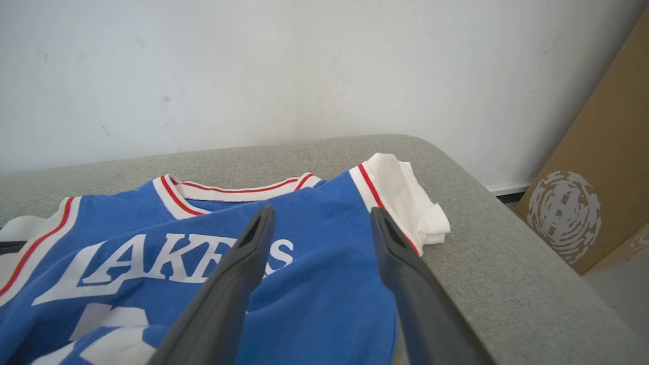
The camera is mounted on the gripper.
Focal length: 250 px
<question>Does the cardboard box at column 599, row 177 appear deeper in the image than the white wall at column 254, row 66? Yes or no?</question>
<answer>Yes.</answer>
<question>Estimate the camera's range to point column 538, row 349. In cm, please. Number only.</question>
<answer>16.8</answer>
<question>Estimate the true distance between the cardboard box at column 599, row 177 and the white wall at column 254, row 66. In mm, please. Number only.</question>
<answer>763</answer>
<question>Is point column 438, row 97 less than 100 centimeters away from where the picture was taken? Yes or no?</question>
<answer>Yes.</answer>
